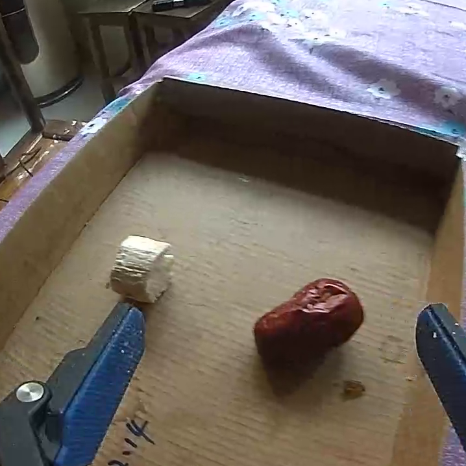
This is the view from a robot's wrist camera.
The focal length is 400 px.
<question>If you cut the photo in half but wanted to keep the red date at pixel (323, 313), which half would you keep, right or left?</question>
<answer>Right.</answer>
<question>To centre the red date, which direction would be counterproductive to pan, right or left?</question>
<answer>Left.</answer>
